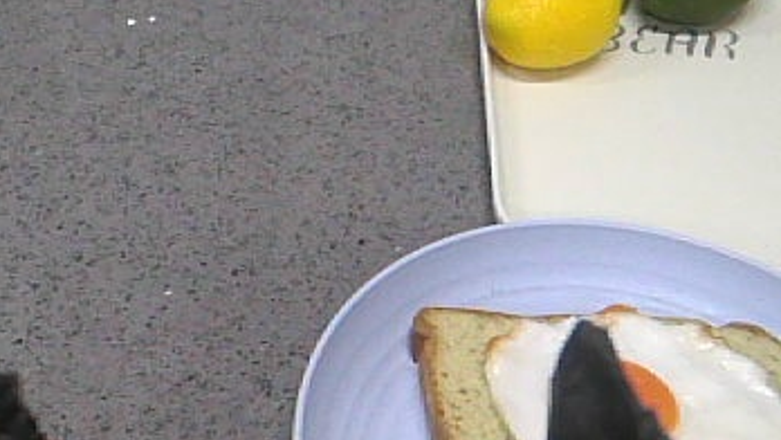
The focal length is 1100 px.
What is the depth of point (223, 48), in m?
0.579
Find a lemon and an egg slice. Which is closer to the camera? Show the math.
Lemon: pixel (553, 5), depth ~ 53.8 cm
Egg slice: pixel (712, 398), depth ~ 36.7 cm
Depths: 36.7 < 53.8
Closer to the camera: egg slice
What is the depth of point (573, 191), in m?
0.498
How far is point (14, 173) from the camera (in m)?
0.493
